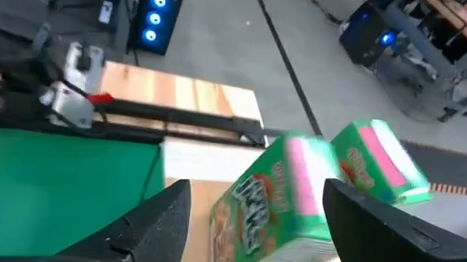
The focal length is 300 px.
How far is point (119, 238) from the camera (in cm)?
6.6
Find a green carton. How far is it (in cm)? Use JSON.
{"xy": [377, 164], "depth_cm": 22.4}
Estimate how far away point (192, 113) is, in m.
0.530
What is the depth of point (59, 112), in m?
0.422
